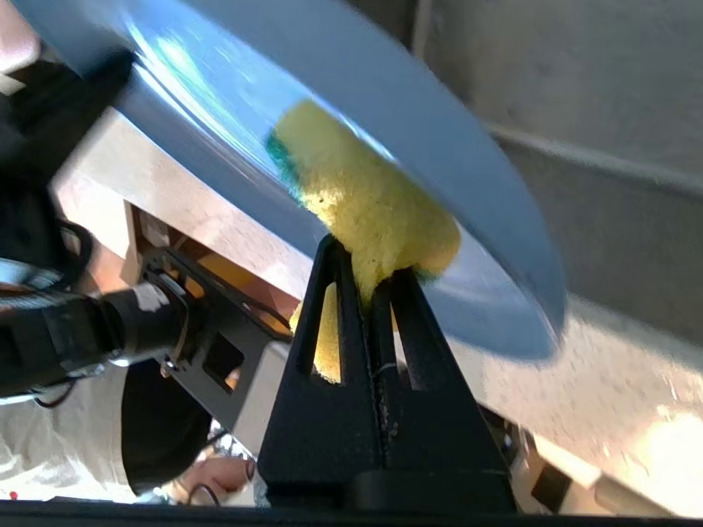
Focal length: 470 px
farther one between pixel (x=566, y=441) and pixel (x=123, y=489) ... pixel (x=123, y=489)
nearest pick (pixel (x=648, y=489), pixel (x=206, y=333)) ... pixel (x=648, y=489)
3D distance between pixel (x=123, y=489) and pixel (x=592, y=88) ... 111.4 cm
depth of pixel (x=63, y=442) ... 94.5 cm
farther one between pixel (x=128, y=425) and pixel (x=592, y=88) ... pixel (x=128, y=425)
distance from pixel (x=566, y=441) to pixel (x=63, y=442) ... 101.3 cm
